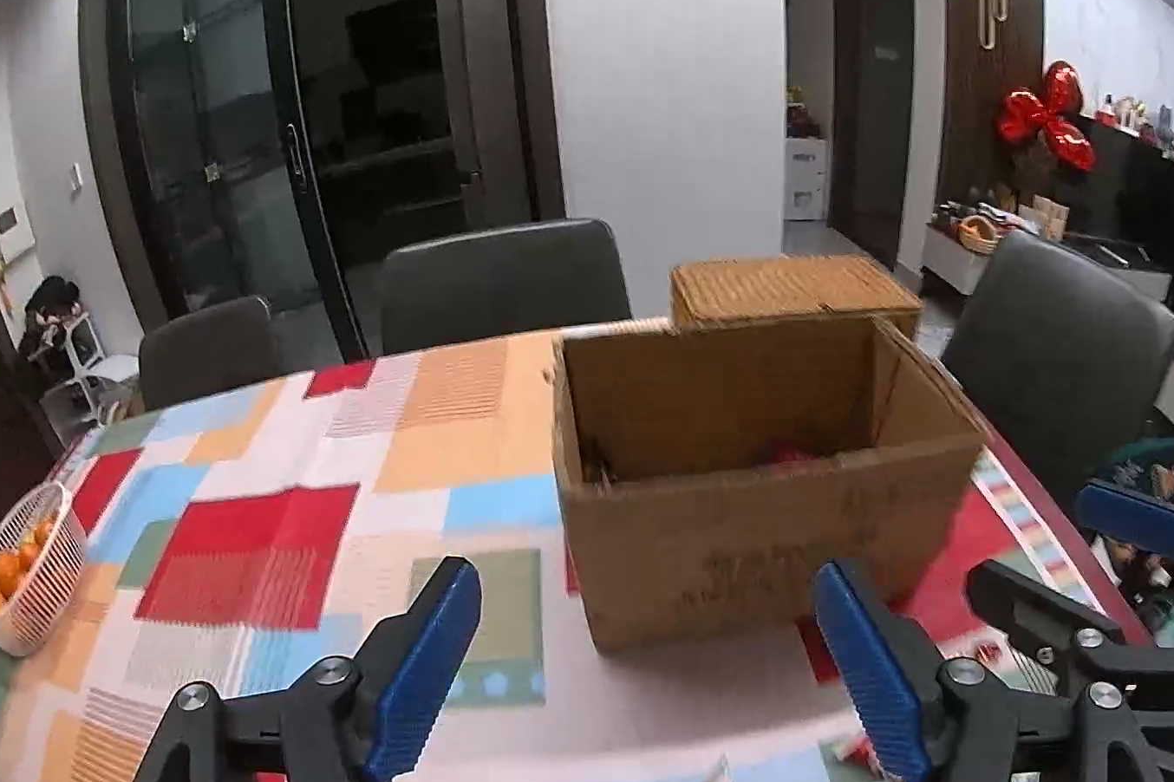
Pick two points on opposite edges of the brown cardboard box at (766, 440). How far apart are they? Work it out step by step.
Physical size ≈ 20.0 cm
Edge pixels: (748, 323), (794, 616)
Size in the image = √((794 − 748)² + (616 − 323)²) = 297 px
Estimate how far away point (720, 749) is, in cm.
27.1
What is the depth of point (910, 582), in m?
0.33
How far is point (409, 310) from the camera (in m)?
0.74
